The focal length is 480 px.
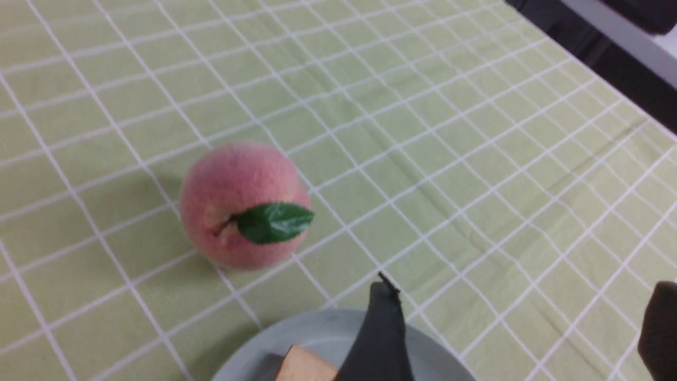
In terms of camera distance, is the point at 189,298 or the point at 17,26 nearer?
the point at 189,298

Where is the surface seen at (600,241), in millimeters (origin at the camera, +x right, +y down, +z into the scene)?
(231, 40, 427)

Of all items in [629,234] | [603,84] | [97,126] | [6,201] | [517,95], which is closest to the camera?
[6,201]

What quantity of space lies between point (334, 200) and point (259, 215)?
0.108 meters

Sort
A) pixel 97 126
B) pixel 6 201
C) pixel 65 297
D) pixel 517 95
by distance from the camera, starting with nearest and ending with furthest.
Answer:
1. pixel 65 297
2. pixel 6 201
3. pixel 97 126
4. pixel 517 95

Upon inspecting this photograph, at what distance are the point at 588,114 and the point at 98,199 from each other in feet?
1.679

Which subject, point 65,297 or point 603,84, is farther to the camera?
point 603,84

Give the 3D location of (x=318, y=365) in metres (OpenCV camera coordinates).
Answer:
(-0.012, 0.091, 0.259)

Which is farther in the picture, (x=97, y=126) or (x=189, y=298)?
(x=97, y=126)

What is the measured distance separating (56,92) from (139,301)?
0.184 m

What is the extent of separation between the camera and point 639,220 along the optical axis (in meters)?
0.457

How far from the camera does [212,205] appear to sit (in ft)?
0.908

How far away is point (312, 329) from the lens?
11.72 inches

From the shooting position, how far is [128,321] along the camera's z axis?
11.12 inches

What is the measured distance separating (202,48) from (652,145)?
0.500 metres

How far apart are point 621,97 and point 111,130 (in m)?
0.577

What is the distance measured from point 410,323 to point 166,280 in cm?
16.1

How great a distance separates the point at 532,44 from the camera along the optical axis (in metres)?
0.620

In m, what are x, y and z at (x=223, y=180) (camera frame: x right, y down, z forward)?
(-0.068, -0.009, 0.275)

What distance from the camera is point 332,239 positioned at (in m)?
0.354

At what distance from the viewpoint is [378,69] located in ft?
1.600

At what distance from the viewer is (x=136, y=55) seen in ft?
1.332

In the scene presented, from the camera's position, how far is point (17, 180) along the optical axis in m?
0.313
